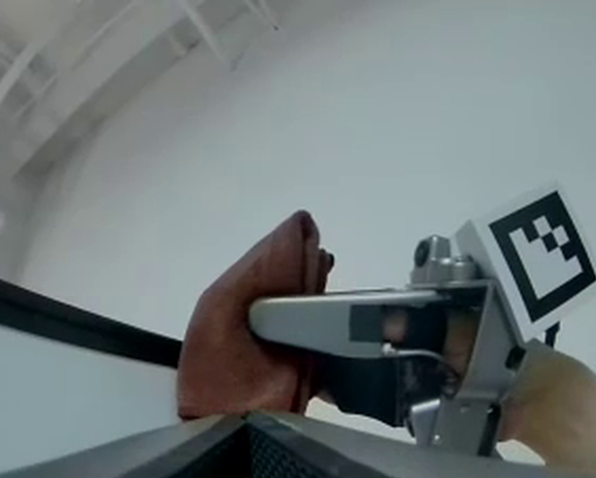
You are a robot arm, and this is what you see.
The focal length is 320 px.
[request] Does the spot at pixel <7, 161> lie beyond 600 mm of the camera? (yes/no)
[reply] Yes
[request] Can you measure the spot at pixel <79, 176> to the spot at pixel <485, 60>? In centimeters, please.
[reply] I'd say 174.4 cm.
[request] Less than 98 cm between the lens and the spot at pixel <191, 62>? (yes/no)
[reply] No
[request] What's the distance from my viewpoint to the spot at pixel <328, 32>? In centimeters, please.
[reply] Somewhere near 108.5 cm.
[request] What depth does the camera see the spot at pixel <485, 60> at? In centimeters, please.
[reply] Approximately 75.8 cm.
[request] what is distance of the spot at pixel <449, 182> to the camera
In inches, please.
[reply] The spot at pixel <449, 182> sits about 25.6 in away.
